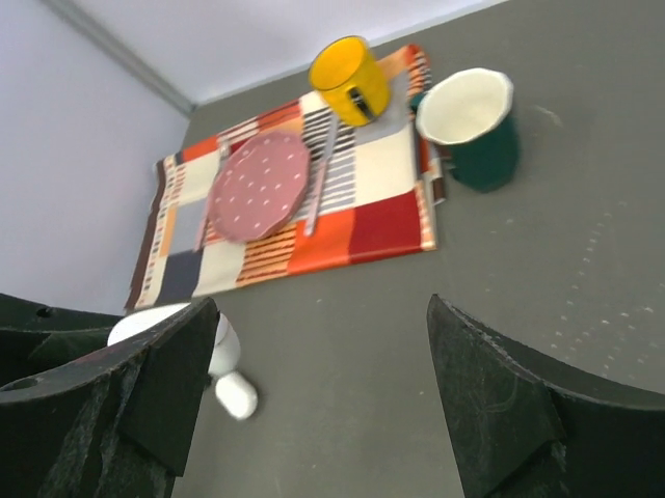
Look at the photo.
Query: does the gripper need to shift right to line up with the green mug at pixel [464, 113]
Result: Yep
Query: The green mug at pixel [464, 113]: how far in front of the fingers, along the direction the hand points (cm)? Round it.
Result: 28 centimeters
